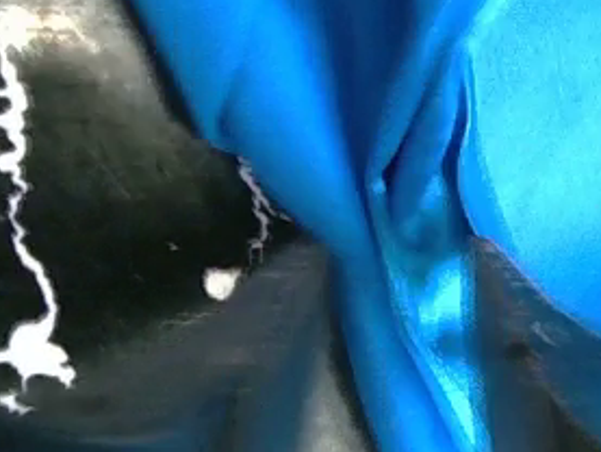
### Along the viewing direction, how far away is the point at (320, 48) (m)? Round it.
Roughly 0.13 m.

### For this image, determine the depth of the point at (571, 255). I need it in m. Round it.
Roughly 0.16 m.

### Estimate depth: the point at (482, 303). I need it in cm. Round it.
Roughly 13 cm.

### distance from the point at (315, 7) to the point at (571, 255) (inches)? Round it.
Roughly 3 in.

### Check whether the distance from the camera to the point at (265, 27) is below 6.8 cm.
No.

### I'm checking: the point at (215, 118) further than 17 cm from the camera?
No.

